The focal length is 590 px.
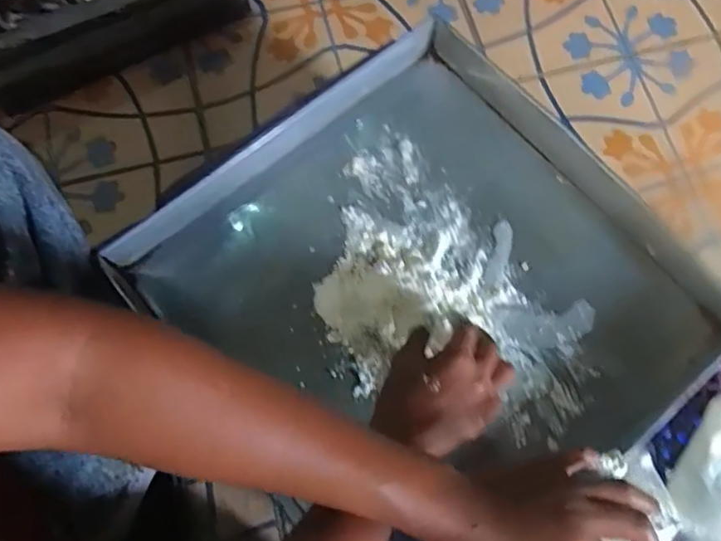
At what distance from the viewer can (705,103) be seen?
1011mm

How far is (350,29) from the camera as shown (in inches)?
42.36

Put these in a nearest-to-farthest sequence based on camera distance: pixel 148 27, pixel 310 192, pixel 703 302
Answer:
pixel 703 302
pixel 310 192
pixel 148 27

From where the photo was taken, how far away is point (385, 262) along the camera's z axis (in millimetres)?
620

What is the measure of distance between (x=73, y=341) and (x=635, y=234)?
54.3 centimetres

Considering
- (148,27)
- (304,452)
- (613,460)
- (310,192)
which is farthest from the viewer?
(148,27)

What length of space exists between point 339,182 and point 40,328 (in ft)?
1.360

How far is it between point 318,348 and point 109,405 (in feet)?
0.988

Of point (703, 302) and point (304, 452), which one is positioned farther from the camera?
point (703, 302)

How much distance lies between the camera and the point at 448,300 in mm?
610

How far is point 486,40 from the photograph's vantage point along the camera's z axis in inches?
41.83

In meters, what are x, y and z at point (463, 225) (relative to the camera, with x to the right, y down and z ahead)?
(0.113, -0.049, 0.642)

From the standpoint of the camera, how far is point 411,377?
19.38 inches

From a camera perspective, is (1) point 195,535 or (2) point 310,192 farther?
(1) point 195,535

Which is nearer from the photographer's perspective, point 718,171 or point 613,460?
point 613,460

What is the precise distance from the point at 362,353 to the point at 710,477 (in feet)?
1.103

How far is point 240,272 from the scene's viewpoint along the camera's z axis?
0.631 metres

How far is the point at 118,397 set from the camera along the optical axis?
0.314 metres

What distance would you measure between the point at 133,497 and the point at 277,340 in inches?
10.95

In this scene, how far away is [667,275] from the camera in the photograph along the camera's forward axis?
0.597m

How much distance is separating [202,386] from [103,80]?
0.877 meters

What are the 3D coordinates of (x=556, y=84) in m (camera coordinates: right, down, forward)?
(0.344, -0.327, 1.027)

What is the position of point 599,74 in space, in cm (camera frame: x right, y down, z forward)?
(41.5, -34.0, 101.3)
